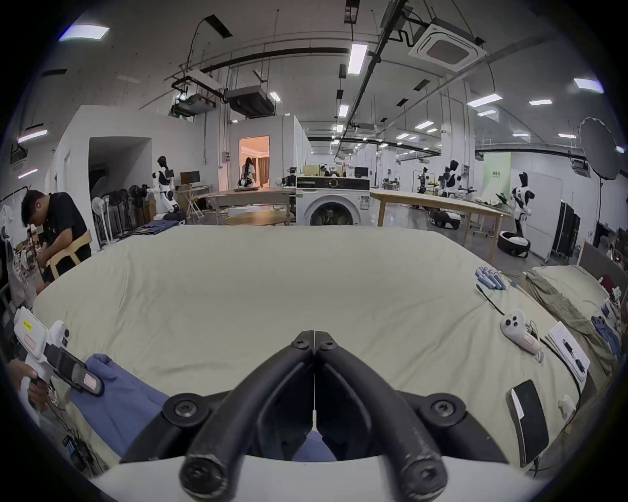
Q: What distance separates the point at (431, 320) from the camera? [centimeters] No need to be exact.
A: It's about 32 centimeters away.
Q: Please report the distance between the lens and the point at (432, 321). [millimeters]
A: That's 316 millimeters.
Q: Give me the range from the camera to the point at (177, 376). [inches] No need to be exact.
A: It's 7 inches away.
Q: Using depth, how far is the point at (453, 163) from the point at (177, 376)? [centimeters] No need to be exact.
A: Around 480 centimeters.
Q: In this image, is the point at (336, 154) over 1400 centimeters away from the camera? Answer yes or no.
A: No.
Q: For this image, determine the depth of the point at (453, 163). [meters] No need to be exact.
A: The depth is 3.02 meters.
